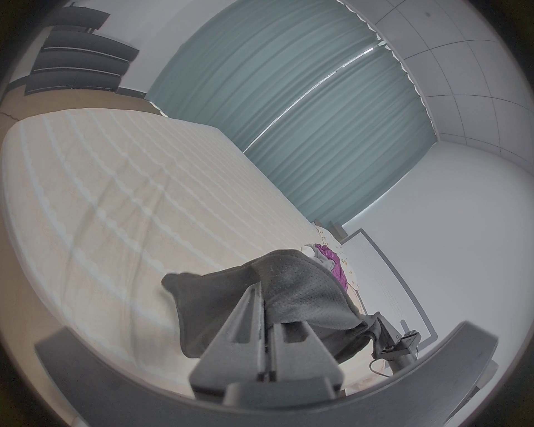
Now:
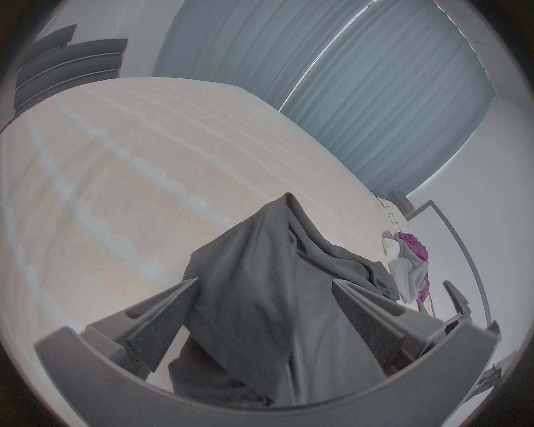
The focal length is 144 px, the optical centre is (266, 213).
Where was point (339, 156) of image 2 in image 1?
[288, 190]
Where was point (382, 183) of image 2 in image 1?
[322, 214]
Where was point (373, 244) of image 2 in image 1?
[292, 246]
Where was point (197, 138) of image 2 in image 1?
[200, 174]
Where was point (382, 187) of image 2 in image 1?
[322, 218]
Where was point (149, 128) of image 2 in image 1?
[180, 164]
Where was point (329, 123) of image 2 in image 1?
[283, 164]
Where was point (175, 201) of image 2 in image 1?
[197, 199]
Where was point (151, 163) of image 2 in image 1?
[186, 183]
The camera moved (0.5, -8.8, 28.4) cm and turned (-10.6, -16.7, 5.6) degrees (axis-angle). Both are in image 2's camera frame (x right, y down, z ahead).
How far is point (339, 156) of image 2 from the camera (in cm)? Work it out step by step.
In image 1: (288, 190)
Lens distortion: too large to triangulate
Depth by eye ~ 128.2 cm
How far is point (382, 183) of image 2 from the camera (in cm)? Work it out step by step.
In image 1: (322, 214)
Lens distortion: too large to triangulate
Depth by eye ~ 132.5 cm
